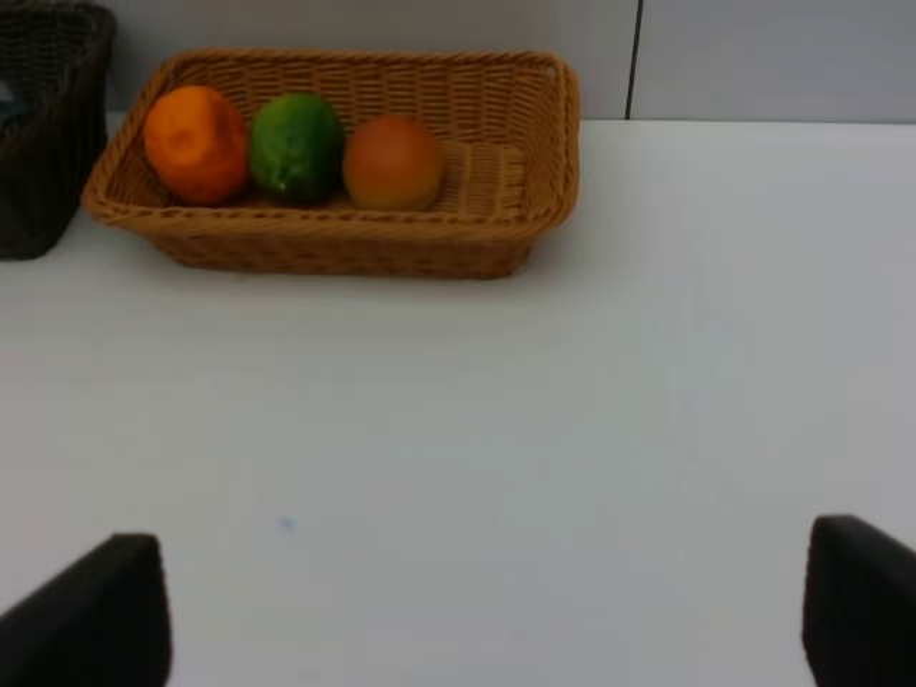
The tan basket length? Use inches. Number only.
11.5
